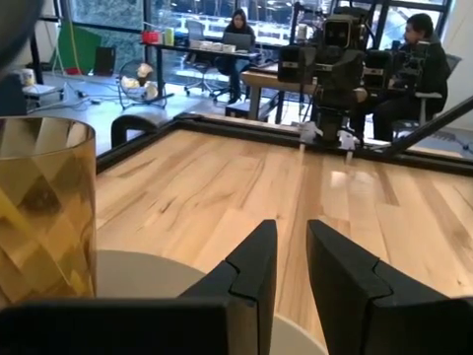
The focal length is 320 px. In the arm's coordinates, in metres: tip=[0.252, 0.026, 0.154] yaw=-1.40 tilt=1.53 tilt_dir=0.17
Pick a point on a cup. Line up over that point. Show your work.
Cup: at (20, 158)
Spot straight below the gripper: below the picture
Error right in the picture ≈ -0.140 m
Error up in the picture ≈ 0.065 m
Picture right, in the arm's axes = (cos(yaw), sin(yaw)) = (cos(-1.40), sin(-1.40)) = (0.170, -0.985)
Picture up, in the arm's axes = (-sin(yaw), cos(yaw)) = (0.985, 0.170)
Move = error right * picture right + error up * picture up = -0.140 * (0.170, -0.985) + 0.065 * (0.985, 0.170) = (0.040, 0.149) m
Goal = tip + move = (0.252, 0.026) + (0.040, 0.149) = (0.292, 0.175) m
Length of the move = sqrt(0.040^2 + 0.149^2) = 0.154 m
Lined up before the move (within 0.02 m)? 0.154 >= 0.02, so no
